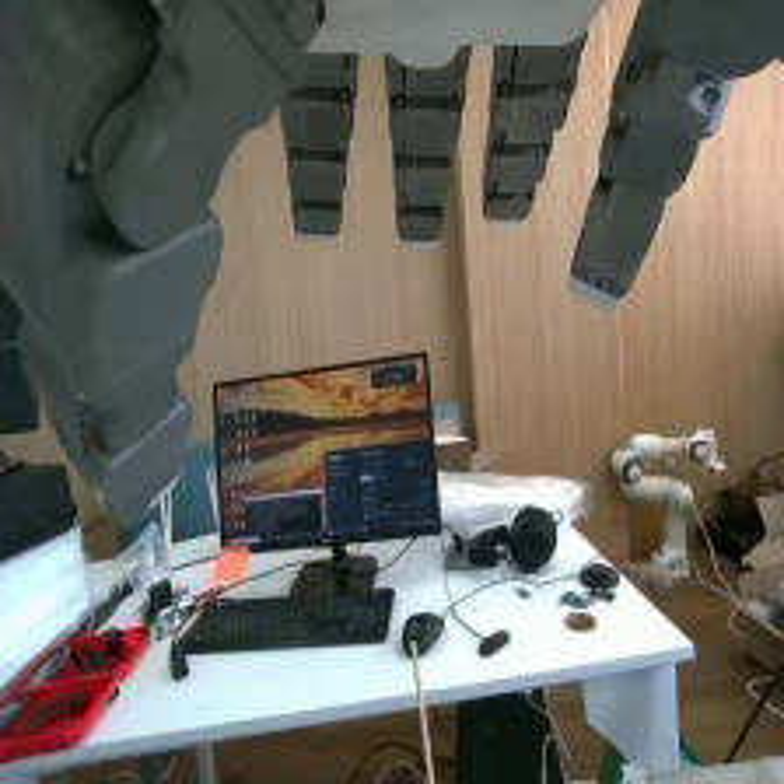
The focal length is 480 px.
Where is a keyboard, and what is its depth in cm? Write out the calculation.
Location: (288, 621)
Edges: (189, 628), (388, 615)
Apparent size = √((388 - 189)² + (628 - 615)²) = 199 px
Actual size ≈ 43.6 cm
Depth = focal length × actual size / apparent size = 480 × 43.6 / 199 = 105.2 cm
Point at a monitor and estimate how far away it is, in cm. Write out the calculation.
Location: (337, 456)
Edges: (217, 483), (430, 468)
Apparent size = √((430 - 217)² + (483 - 468)²) = 214 px
Actual size ≈ 52.9 cm
Depth = focal length × actual size / apparent size = 480 × 52.9 / 214 = 118.7 cm
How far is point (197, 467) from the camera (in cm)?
262.3
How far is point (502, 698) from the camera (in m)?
1.19
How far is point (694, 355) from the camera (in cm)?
287.3
